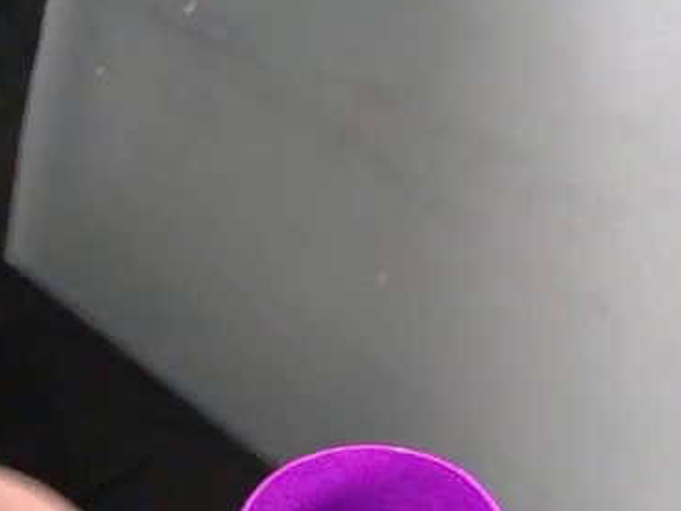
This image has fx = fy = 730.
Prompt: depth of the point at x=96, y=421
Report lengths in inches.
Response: The point at x=96, y=421 sits about 17.2 in away.

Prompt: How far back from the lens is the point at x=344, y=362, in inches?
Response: About 30.6 in from the camera.

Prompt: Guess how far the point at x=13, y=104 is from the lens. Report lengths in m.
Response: About 0.770 m.

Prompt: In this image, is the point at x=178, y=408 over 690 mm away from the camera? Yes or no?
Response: No.

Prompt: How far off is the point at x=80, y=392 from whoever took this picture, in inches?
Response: Approximately 17.8 in.

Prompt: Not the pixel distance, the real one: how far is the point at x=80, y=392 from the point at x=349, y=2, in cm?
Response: About 44.9 cm.

